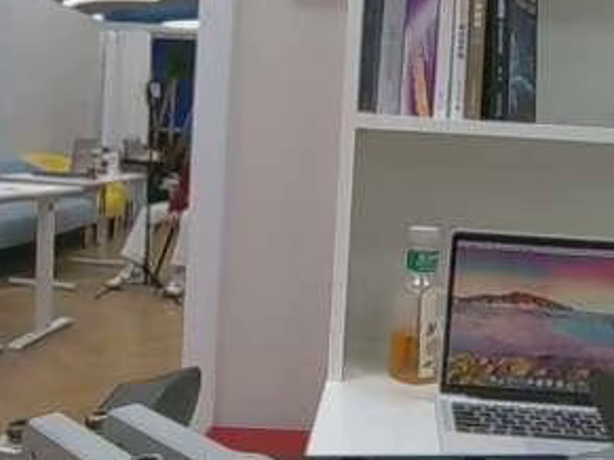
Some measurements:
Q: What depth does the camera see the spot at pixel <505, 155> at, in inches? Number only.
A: 49.3
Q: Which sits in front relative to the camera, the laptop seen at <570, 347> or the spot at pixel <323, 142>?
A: laptop seen at <570, 347>
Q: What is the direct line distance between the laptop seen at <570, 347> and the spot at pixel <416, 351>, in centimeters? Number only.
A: 19.8
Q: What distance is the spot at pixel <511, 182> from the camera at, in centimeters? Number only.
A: 125.7
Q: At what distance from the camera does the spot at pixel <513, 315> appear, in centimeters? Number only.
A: 96.6
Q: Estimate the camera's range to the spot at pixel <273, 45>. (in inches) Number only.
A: 50.4
